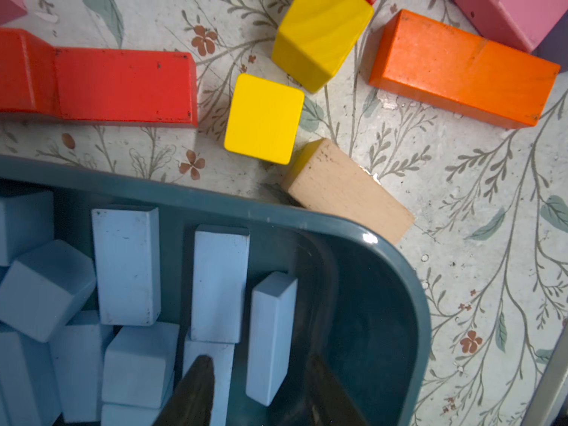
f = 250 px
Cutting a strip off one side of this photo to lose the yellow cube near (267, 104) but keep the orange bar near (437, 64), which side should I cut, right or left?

left

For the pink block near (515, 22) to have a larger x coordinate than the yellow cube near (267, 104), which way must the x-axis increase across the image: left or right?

right

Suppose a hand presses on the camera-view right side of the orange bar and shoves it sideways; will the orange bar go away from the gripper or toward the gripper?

toward the gripper

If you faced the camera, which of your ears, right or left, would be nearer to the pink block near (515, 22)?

left

